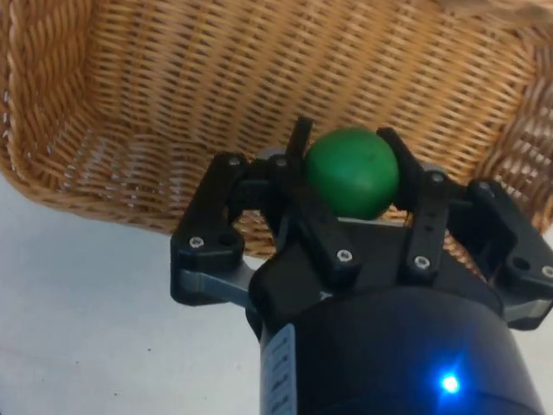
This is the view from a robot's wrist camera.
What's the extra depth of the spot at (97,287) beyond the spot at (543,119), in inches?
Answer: approximately 4.9 inches
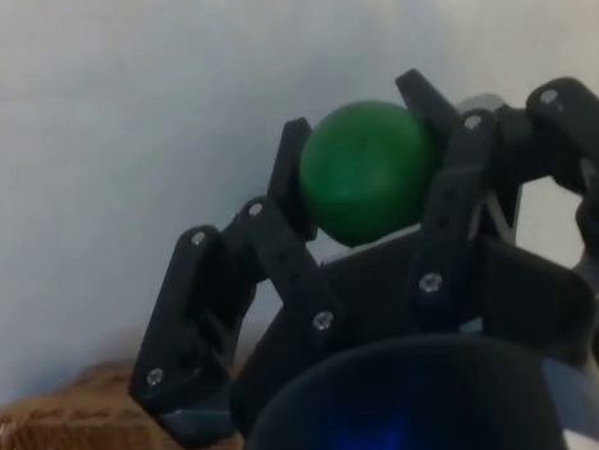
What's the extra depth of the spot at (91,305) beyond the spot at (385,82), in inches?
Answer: approximately 3.2 inches
